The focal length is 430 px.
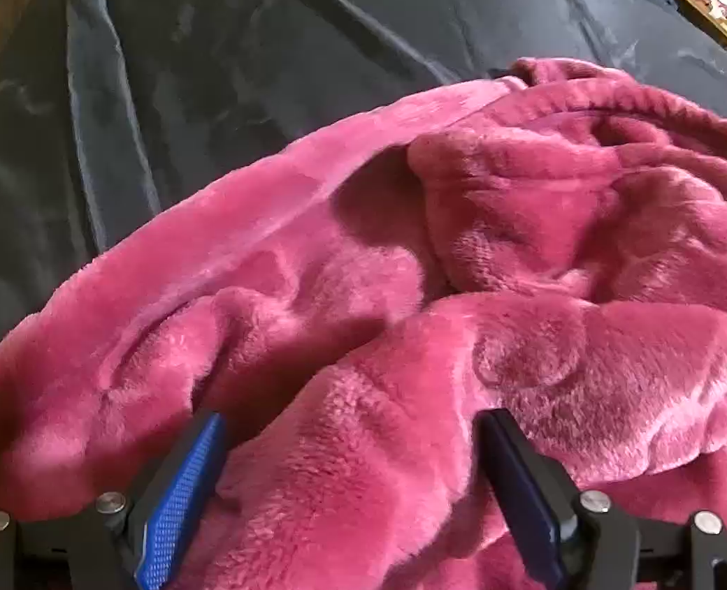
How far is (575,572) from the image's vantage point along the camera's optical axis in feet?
0.20

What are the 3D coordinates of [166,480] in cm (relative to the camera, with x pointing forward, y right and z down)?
(7.8, -4.2, 3.9)

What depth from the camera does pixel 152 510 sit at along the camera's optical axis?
7.0 centimetres

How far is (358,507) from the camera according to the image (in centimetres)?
8.2

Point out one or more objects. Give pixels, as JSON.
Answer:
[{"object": "black cloth-covered tabletop", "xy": [221, 23]}]

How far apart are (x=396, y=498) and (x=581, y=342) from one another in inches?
2.49

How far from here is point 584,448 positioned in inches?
3.99

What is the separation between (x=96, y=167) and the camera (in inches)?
6.45

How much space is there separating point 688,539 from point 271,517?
0.09 meters

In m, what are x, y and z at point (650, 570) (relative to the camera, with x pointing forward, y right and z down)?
(0.060, 0.060, 0.056)

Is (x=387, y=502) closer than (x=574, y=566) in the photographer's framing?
No

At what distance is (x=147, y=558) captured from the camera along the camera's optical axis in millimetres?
61

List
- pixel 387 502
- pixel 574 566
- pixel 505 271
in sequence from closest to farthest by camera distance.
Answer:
1. pixel 574 566
2. pixel 387 502
3. pixel 505 271

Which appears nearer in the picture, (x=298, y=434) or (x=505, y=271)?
(x=298, y=434)

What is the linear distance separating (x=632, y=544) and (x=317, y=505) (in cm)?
6.4

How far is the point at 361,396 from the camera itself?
96 millimetres

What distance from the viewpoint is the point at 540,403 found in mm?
108

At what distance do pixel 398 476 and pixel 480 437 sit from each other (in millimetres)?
28
